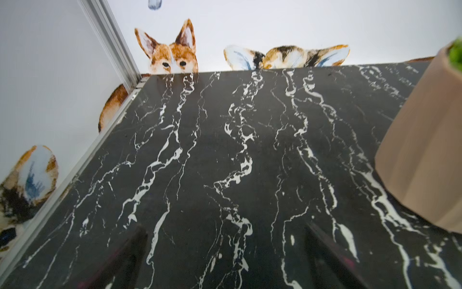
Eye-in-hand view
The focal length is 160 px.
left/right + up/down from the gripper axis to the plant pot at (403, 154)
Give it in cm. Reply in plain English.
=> 16.7 centimeters right and 0.8 centimeters up to line up with the plant pot.
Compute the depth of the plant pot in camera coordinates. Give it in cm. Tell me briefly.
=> I'd estimate 15.2 centimeters.
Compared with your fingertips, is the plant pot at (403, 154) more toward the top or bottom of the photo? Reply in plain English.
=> The plant pot at (403, 154) is closer to the top edge than the fingertips.
